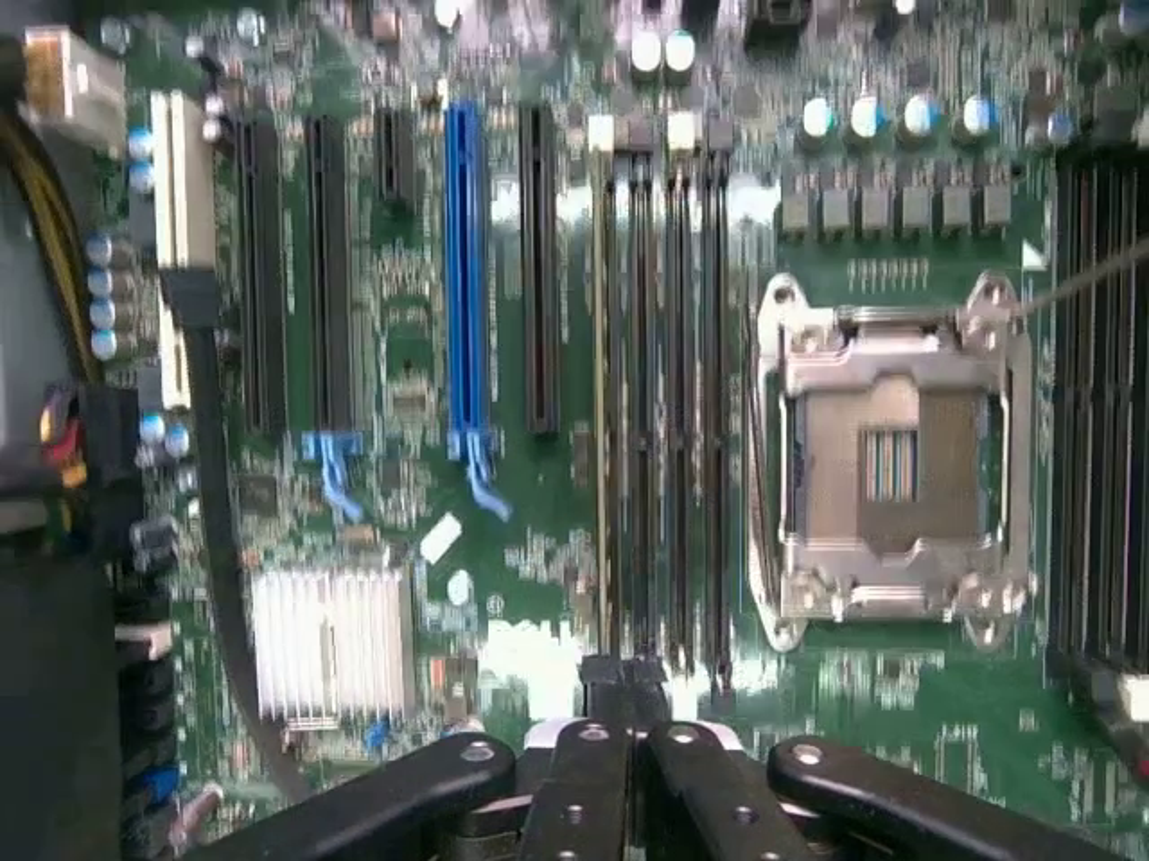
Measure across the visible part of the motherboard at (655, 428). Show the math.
True span: about 25.7 cm
Opposite edges: (140, 428), (1054, 428)
Span in the image = 1054 - 140 = 914 px
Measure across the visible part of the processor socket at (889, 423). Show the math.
True span: about 8.4 cm
Opposite edges: (889, 310), (891, 618)
Span in the image = sqrt((891 - 889)^2 + (618 - 310)^2) = 308 px
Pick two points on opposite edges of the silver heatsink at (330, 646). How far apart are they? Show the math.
True span: about 4.4 cm
Opposite edges: (256, 649), (410, 643)
Span in the image = sqrt((410 - 256)^2 + (649 - 643)^2) = 154 px
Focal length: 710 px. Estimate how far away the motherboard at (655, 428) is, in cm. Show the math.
Depth = focal length * true span / span in the image = 710 * 25.7 / 914 = 20.0 cm
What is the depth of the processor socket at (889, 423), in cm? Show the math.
Depth = focal length * true span / span in the image = 710 * 8.4 / 308 = 19.4 cm
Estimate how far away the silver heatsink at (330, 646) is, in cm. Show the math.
Depth = focal length * true span / span in the image = 710 * 4.4 / 154 = 20.3 cm
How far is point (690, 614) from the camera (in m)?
0.20
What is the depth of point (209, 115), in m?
0.20
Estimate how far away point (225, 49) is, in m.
0.20
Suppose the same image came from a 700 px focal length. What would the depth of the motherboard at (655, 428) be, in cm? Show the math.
Depth = focal length * true span / span in the image = 700 * 25.7 / 914 = 19.7 cm
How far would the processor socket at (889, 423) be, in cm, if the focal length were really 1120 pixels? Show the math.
Depth = focal length * true span / span in the image = 1120 * 8.4 / 308 = 30.5 cm
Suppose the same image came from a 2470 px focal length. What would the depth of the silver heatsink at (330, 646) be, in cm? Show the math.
Depth = focal length * true span / span in the image = 2470 * 4.4 / 154 = 70.6 cm
